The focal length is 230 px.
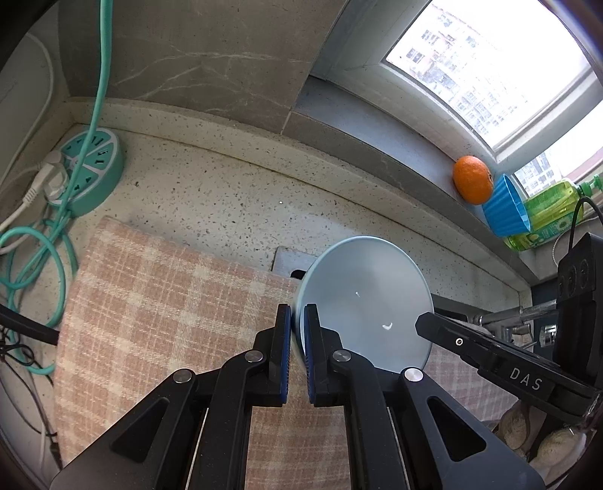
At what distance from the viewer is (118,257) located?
152mm

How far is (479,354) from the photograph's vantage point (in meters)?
0.088

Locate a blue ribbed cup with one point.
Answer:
[505,211]

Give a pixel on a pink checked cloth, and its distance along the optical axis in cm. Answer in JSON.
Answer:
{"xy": [158, 298], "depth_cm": 15.7}

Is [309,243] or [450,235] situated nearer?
[309,243]

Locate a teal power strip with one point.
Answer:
[91, 170]

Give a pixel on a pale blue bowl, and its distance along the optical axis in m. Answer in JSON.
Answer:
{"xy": [362, 298], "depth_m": 0.163}

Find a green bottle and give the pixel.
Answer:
[547,211]

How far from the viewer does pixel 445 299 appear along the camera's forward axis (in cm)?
30.9

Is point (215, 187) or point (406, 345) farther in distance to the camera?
point (215, 187)

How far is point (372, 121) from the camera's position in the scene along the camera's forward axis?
25.6cm

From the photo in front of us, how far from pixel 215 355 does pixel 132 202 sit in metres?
0.182

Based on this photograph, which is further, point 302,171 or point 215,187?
point 302,171

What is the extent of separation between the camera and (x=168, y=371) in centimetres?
13.9

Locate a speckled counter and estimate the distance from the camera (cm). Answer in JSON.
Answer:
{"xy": [211, 192], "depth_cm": 23.9}

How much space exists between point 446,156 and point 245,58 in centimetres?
34.0

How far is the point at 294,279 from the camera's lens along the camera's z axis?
0.207 metres

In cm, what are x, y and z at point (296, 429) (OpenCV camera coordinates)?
(-0.1, 15.2, 15.3)

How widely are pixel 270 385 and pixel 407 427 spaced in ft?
0.157

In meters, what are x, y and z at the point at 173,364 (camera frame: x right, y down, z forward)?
(-0.094, 0.087, 0.143)

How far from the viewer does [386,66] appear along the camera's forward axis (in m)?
0.229

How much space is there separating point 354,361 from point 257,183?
233 millimetres

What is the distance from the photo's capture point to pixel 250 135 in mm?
231
